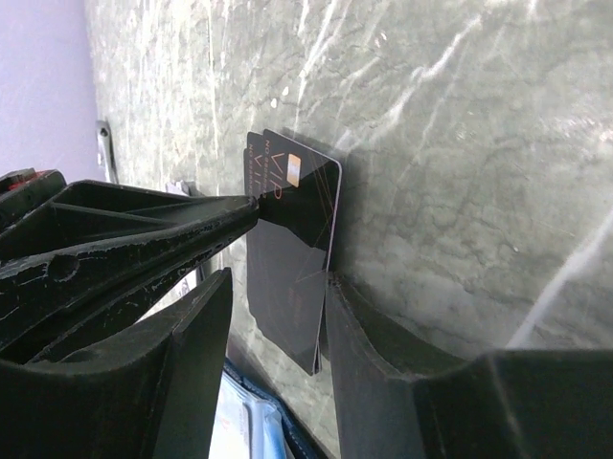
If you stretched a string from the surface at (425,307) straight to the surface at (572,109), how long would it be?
approx. 2.4 inches

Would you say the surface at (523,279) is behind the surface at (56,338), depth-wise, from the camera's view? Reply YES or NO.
NO

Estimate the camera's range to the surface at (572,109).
approx. 3.1 inches

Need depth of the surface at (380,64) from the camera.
approx. 4.7 inches

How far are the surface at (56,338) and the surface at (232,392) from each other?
approx. 4.6 inches

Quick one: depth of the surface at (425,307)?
approx. 4.6 inches

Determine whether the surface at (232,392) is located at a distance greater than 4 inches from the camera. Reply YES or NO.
YES

